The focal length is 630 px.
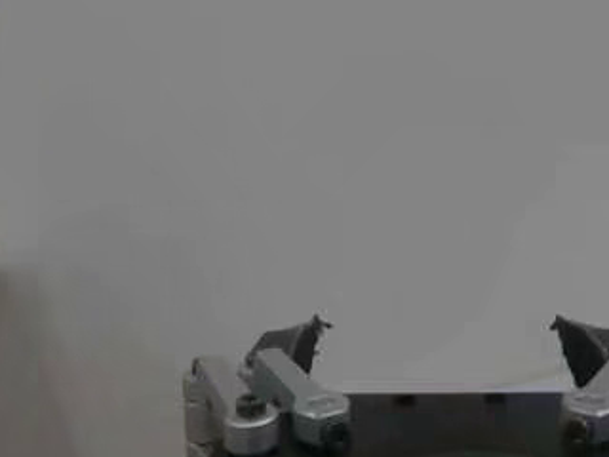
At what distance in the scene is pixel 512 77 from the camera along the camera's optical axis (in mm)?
602

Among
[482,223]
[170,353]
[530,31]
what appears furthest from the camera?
[170,353]

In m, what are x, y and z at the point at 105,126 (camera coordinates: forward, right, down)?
(0.671, -0.198, -0.105)

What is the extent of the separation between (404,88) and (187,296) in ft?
1.053

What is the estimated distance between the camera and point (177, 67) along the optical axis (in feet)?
2.118

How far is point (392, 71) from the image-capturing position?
617mm

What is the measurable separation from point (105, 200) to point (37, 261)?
103 millimetres

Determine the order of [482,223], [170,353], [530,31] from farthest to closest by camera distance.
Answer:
[170,353] → [482,223] → [530,31]

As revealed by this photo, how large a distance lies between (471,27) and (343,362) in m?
0.384

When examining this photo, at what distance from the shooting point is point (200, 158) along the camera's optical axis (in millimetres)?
667

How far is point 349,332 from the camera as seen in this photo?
69.7cm

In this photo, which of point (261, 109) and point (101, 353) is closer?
point (261, 109)

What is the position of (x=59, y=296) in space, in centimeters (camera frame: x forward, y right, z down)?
(72.7, -25.7, 7.1)

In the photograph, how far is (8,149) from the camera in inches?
27.18

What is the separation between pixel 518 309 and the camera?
0.665 metres

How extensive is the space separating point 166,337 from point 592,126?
510 mm

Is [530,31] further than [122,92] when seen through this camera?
No

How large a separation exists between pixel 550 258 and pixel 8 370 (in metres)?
0.609

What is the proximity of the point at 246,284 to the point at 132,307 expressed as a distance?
127 mm

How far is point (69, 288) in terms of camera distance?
2.374 feet

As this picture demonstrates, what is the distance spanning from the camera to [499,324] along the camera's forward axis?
0.672 m

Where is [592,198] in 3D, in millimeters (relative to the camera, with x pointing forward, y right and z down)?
(622, 304, -30)

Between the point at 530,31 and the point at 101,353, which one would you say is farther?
the point at 101,353
